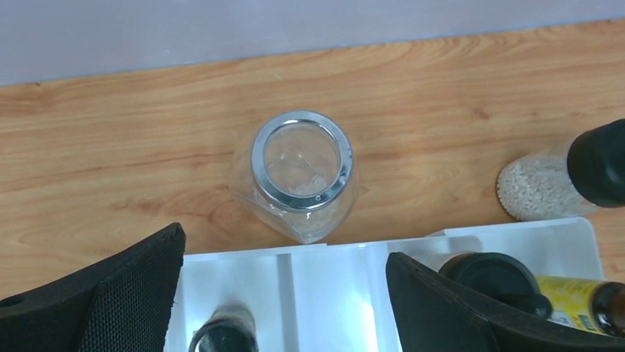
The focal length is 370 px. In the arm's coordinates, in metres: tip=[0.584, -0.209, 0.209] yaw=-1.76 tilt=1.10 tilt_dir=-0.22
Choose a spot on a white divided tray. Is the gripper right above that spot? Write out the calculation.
White divided tray: pixel (310, 289)
Going straight down, the gripper lands at: (274, 274)
Gap right in the image ≈ 0.033 m
Gap up in the image ≈ -0.012 m
Image right, in the arm's axes = (cos(yaw), sin(yaw)) = (cos(-1.76), sin(-1.76)) = (-0.188, -0.982)
Image up, in the arm's axes = (-sin(yaw), cos(yaw)) = (0.982, -0.188)
Move = gap right · image right + gap up · image up = 0.033 · (-0.188, -0.982) + (-0.012) · (0.982, -0.188) = (-0.018, -0.030) m
Target = tip + move = (0.584, -0.209) + (-0.018, -0.030) = (0.566, -0.239) m
Length of the move = √((-0.018)² + (-0.030)²) = 0.035 m
Lined up (within 0.02 m)? 0.035 ≥ 0.02, so no
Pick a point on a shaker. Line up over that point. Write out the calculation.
Shaker: pixel (573, 179)
Going straight down, the gripper lands at: (274, 274)
Gap right in the image ≈ 0.219 m
Gap up in the image ≈ 0.069 m
Image right, in the arm's axes = (cos(yaw), sin(yaw)) = (cos(-1.76), sin(-1.76)) = (-0.188, -0.982)
Image up, in the arm's axes = (-sin(yaw), cos(yaw)) = (0.982, -0.188)
Move = gap right · image right + gap up · image up = 0.219 · (-0.188, -0.982) + 0.069 · (0.982, -0.188) = (0.027, -0.228) m
Target = tip + move = (0.584, -0.209) + (0.027, -0.228) = (0.611, -0.437) m
Length of the move = √(0.027² + (-0.228)²) = 0.230 m
Already lined up (within 0.02 m)? 0.230 ≥ 0.02, so no
